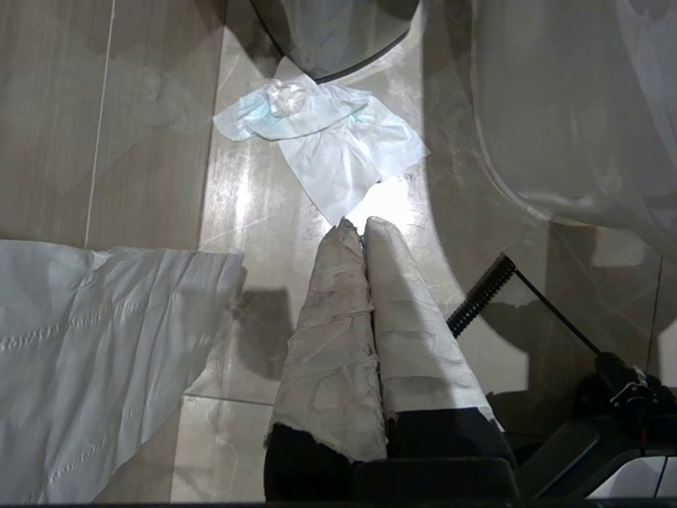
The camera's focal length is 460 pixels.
which is nearer, pixel 467,100 or the large paper sheet at 28,346
a. pixel 467,100 b. the large paper sheet at 28,346
b
Say the depth of pixel 105,367.
a. 6.2 inches b. 8.7 inches c. 3.2 inches d. 4.4 inches
a
How far is pixel 565,315 from where the picture was taken?
a. 24.6 inches b. 73.5 inches c. 42.5 inches
a
Tell me the distance between pixel 664,461 and the large paper sheet at 28,346.
a. 30.6 inches b. 17.3 inches
b
Is pixel 99,291 further away from the camera than pixel 664,461?
a. Yes b. No
b
